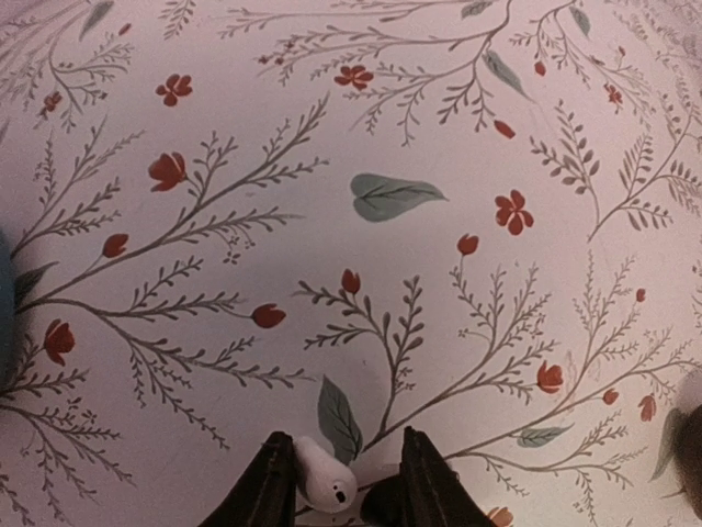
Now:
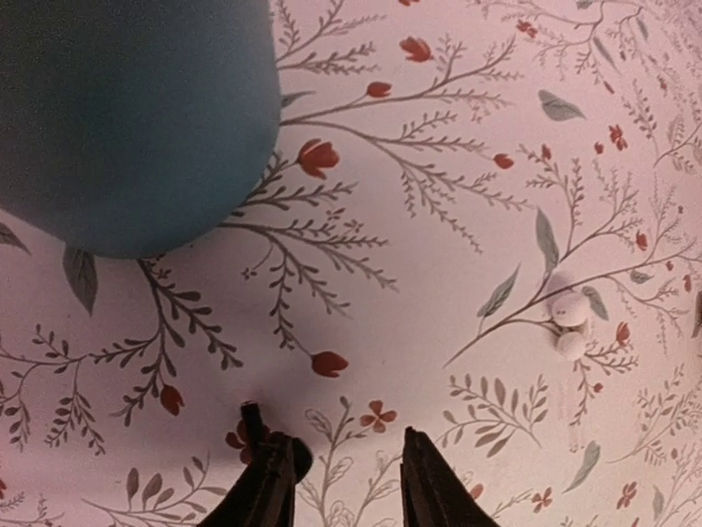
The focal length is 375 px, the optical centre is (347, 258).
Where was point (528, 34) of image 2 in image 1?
[353, 86]
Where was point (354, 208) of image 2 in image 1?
[89, 397]
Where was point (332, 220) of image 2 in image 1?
[72, 409]
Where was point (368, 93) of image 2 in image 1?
[103, 254]
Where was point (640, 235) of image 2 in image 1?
[546, 370]
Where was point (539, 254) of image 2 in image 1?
[323, 443]
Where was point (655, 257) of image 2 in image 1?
[578, 395]
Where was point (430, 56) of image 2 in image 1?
[183, 176]
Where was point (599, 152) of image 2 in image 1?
[468, 251]
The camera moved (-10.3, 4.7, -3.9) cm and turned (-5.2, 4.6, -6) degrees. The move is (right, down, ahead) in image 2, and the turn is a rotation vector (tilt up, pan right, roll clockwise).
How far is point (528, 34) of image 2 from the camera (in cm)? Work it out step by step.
Same point in image 1: (353, 86)
Lens distortion: too large to triangulate
Estimated depth ≈ 16.9 cm
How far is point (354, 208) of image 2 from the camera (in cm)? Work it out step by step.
Same point in image 1: (89, 397)
Lens distortion: too large to triangulate
Estimated depth ≈ 13.5 cm
